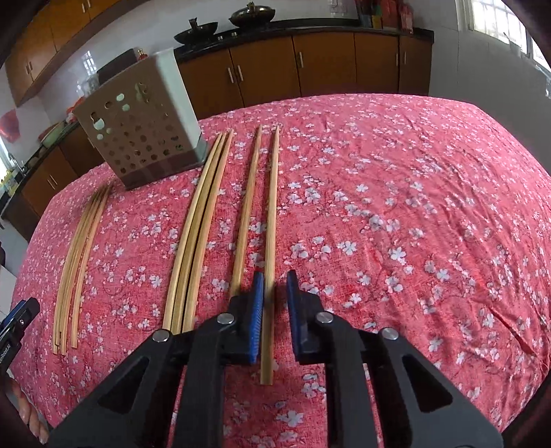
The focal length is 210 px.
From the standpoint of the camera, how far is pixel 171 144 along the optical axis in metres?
0.207

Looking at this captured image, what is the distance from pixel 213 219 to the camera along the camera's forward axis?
0.176 meters

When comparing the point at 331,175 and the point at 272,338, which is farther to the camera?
the point at 331,175

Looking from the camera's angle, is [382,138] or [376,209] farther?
[382,138]

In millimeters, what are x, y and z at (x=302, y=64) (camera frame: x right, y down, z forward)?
(171, -984, 1038)

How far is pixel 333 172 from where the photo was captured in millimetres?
188

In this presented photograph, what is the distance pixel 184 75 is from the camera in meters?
0.957

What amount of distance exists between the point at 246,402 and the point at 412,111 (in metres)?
0.418

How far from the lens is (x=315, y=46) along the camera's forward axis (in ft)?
3.086

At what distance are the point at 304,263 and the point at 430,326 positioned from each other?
0.095 metres

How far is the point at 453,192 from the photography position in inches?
5.88

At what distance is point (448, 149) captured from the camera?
0.192 meters

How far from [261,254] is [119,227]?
17.6 cm

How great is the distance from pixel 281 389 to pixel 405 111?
1.275ft

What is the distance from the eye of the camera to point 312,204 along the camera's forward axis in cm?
16.8

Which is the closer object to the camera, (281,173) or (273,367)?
(273,367)

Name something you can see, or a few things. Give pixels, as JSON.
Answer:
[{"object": "dark countertop", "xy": [310, 25]}]

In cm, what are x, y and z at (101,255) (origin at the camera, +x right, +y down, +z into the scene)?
(-19.1, 3.5, 17.4)
